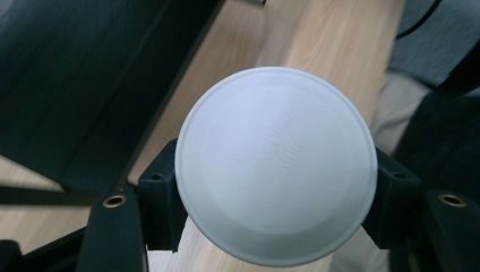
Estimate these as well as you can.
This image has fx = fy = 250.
Depth to the lid near (274, 164), please.
A: 8.1 centimeters B: 3.8 centimeters

A

would the lid near (274, 164) be more than 10 centimeters across
A: Yes B: No

B

